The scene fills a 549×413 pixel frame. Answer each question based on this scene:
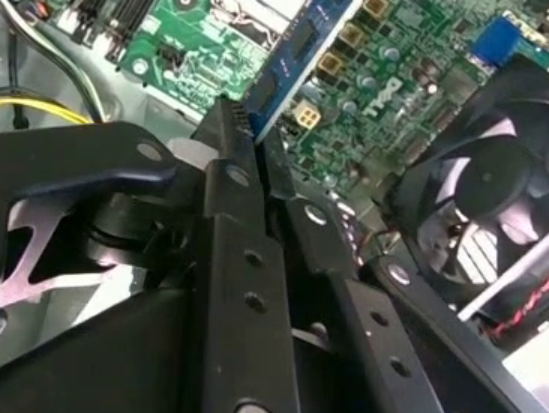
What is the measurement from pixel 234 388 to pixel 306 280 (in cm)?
4.2

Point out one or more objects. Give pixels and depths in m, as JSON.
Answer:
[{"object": "case fan", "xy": [497, 185], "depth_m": 0.253}]

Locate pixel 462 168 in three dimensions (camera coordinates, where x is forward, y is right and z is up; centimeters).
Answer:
(28.0, 8.4, 1.7)

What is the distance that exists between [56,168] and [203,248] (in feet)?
0.091

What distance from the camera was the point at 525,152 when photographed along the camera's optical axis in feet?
0.820

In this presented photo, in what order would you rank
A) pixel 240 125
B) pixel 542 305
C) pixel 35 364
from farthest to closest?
pixel 542 305 → pixel 240 125 → pixel 35 364

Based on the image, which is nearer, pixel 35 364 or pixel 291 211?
pixel 35 364

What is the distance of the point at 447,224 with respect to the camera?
0.904 feet

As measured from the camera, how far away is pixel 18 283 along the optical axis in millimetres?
94

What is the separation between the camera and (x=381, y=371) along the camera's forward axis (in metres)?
0.086

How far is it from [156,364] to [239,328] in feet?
0.039

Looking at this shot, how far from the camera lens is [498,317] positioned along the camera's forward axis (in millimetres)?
236

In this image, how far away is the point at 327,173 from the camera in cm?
36.2

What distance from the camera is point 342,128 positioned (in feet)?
1.138

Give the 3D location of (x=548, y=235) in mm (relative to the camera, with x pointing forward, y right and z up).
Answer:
(223, 95, -10)

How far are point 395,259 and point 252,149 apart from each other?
43 mm

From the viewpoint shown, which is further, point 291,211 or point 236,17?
point 236,17

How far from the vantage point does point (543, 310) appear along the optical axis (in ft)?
0.744
